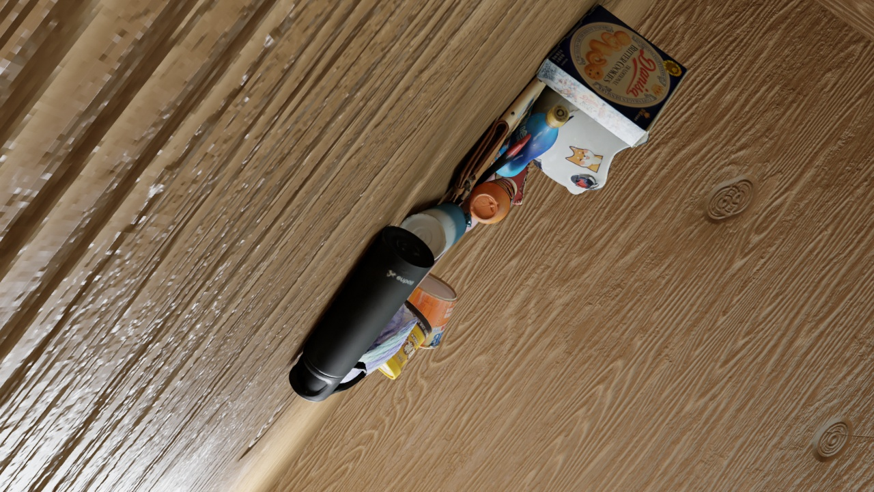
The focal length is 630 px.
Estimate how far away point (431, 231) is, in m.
0.847
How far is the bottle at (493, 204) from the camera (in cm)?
104.5
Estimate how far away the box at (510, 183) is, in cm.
124.4
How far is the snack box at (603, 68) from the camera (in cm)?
94.8
